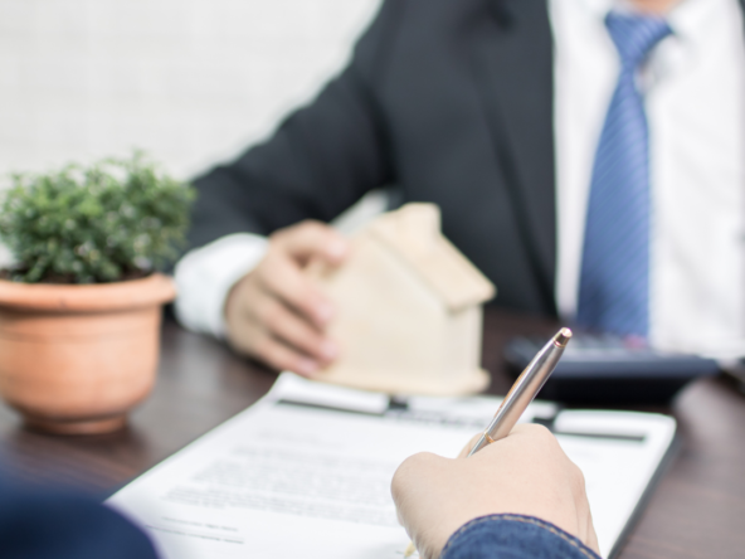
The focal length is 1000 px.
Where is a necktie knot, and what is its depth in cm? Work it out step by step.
Pixel: (636, 35)
Edge pixels: (612, 38), (671, 30)
Apparent span = sqrt((671 - 612)**2 + (38 - 30)**2) = 60 px
Real span ~ 5.9 cm
Depth = focal length * real span / apparent span = 1000 * 5.9 / 60 = 98.3 cm
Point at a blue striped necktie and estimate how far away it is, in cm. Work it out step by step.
Pixel: (619, 197)
Edge pixels: (609, 330), (634, 15)
Apparent span = sqrt((634 - 609)**2 + (330 - 15)**2) = 316 px
Real span ~ 30.2 cm
Depth = focal length * real span / apparent span = 1000 * 30.2 / 316 = 95.6 cm
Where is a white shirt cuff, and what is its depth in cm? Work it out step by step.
Pixel: (214, 280)
Edge pixels: (183, 325), (246, 233)
Apparent span = sqrt((246 - 183)**2 + (325 - 233)**2) = 112 px
Real span ~ 9.0 cm
Depth = focal length * real span / apparent span = 1000 * 9.0 / 112 = 80.4 cm
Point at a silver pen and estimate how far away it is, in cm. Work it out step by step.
Pixel: (524, 390)
Edge pixels: (472, 455), (568, 329)
Apparent span = sqrt((568 - 472)**2 + (455 - 329)**2) = 158 px
Real span ~ 7.2 cm
Depth = focal length * real span / apparent span = 1000 * 7.2 / 158 = 45.6 cm
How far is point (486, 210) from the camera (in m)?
1.020
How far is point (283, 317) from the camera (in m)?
0.694
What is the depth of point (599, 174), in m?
0.970
